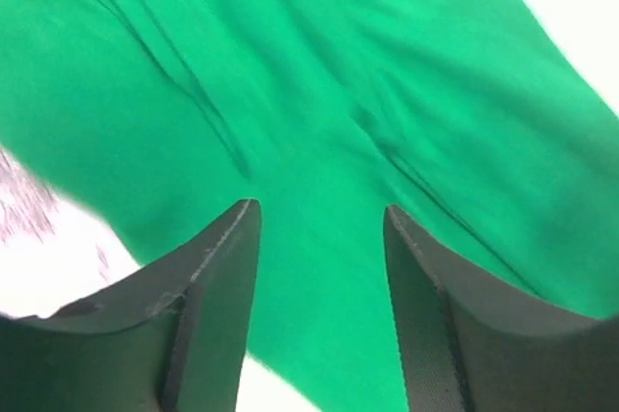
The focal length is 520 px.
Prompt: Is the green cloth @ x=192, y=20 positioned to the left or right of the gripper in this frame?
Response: left

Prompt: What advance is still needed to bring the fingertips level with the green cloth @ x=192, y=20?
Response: roughly 0.101 m

